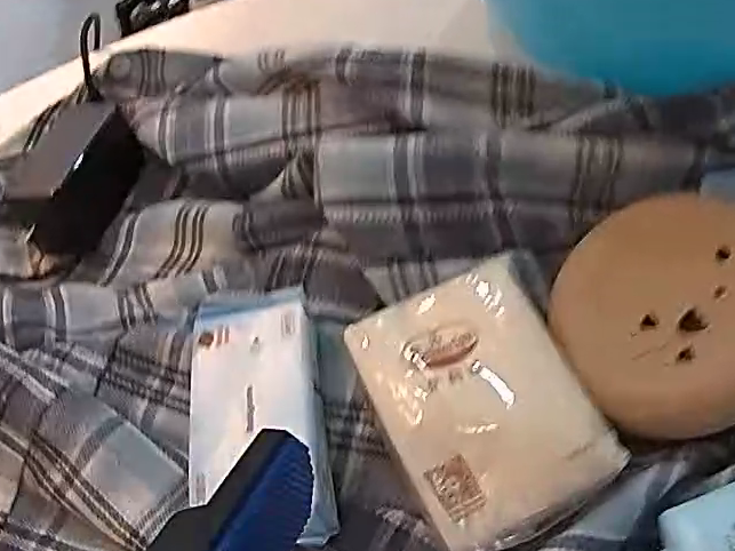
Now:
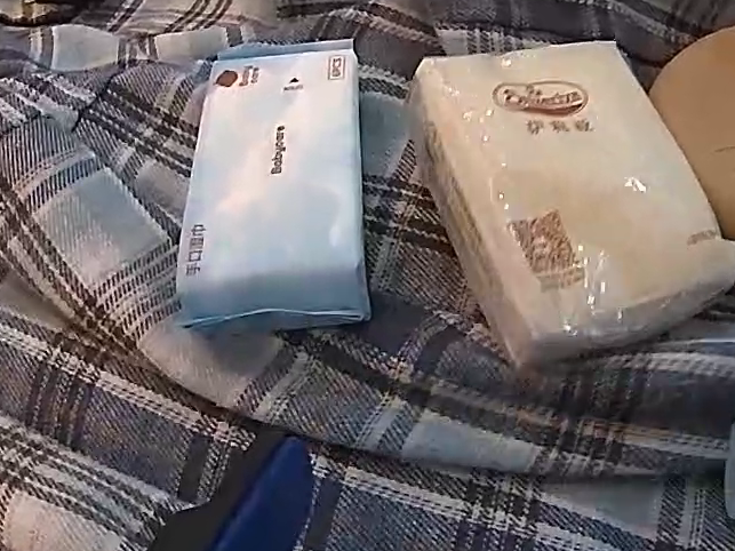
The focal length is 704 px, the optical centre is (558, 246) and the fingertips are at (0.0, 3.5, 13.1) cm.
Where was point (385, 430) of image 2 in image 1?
out of view
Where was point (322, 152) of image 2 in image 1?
[285, 402]
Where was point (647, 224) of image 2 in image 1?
[533, 451]
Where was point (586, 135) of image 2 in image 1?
[478, 378]
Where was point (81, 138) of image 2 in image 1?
[104, 400]
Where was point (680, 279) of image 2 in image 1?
[567, 489]
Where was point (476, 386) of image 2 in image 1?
out of view
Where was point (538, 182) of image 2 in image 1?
[442, 430]
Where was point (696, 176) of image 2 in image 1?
[582, 384]
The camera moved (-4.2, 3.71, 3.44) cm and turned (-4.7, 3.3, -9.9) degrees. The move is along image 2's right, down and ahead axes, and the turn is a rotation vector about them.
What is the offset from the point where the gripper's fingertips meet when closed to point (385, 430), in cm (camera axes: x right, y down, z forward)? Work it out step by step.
Same point in image 1: out of view, so can't triangulate
Depth: about 13.8 cm
Right of the camera: about -3.5 cm
Down from the camera: about 3.8 cm
From the fingertips = (right, down, depth) - fingertips = (-3.5, 3.8, 13.8) - (0.0, 3.5, 13.1) = (-3.5, 0.3, 0.7) cm
If I closed now, would that point be between the fingertips? maybe
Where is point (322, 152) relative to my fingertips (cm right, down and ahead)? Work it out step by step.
Same point in image 1: (285, 402)
Lens distortion: too large to triangulate
Depth: about 15.3 cm
Right of the camera: about -5.4 cm
Down from the camera: about -2.1 cm
From the fingertips = (right, down, depth) - fingertips = (-5.4, -2.1, 15.3) - (0.0, 3.5, 13.1) = (-5.4, -5.6, 2.2) cm
If I closed now, would that point be between the fingertips? no
